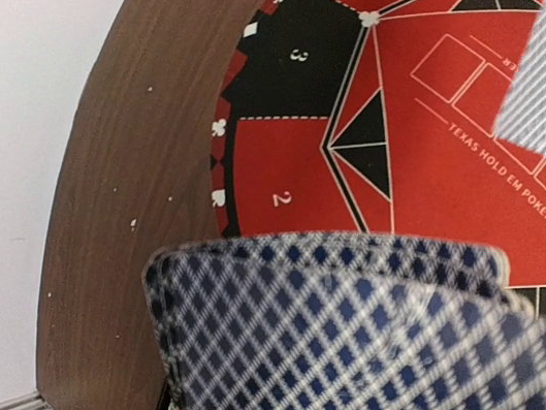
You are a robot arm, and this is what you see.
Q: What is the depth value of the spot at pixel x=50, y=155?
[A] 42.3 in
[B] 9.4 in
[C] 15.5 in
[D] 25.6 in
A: C
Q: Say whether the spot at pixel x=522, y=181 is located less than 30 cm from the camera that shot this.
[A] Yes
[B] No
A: A
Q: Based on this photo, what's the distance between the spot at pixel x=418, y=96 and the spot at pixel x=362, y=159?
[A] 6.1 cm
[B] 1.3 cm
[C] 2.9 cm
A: A
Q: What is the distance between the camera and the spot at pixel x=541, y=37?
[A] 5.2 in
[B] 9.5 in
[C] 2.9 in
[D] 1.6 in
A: C
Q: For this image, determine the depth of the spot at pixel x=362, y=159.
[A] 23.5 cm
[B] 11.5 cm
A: A
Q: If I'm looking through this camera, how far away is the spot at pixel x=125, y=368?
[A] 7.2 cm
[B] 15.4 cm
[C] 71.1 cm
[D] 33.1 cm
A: D
